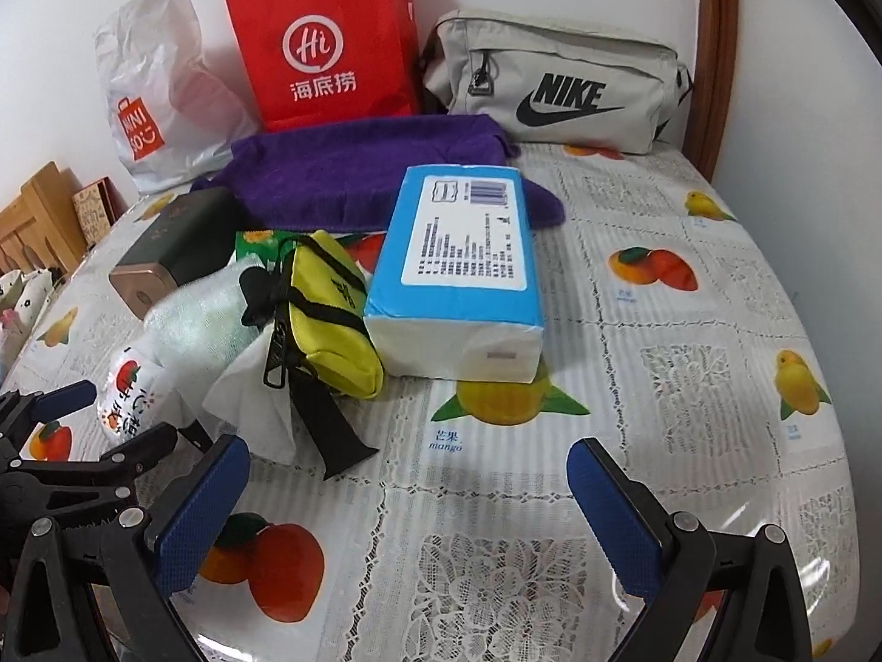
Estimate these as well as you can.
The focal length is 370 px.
Swinging the camera left or right: which one points it more at the white Miniso bag near (173, 116)? left
If you stood in front of the camera looking at it, would the white Miniso bag near (173, 116) be on your left? no
